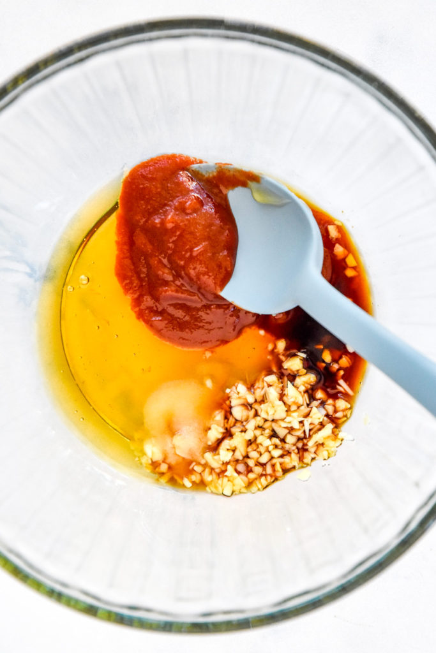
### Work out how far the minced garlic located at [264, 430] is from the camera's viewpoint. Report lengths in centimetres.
I'd estimate 19.9 cm.

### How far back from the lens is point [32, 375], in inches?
8.3 in or so.

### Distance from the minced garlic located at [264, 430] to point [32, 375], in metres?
It's about 0.074 m.

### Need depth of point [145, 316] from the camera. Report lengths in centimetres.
Roughly 20.4 cm.

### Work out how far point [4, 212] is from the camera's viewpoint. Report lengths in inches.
Looks like 7.9 in.

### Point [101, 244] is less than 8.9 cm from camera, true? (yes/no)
No

